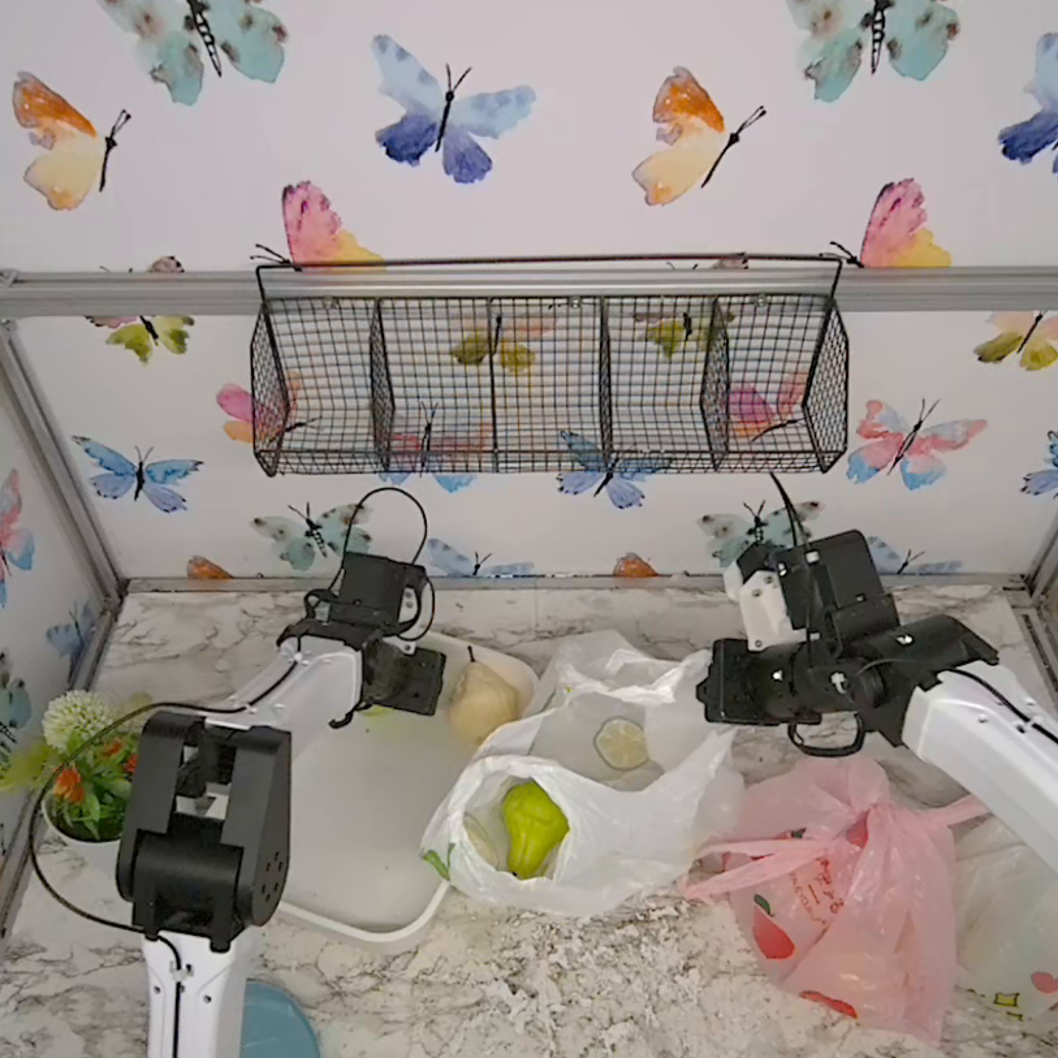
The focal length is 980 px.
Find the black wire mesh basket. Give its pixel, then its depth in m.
(337, 374), 1.002 m
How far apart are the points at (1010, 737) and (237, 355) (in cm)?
71.6
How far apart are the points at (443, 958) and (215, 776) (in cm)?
36.9
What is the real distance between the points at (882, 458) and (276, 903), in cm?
85.9
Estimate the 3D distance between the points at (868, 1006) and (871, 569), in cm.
39.0
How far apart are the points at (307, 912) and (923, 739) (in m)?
0.545
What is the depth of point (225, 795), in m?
0.651
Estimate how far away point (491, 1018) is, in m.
0.889
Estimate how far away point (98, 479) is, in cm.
115.0
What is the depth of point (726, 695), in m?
0.766
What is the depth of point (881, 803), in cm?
85.2
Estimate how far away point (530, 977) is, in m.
0.914
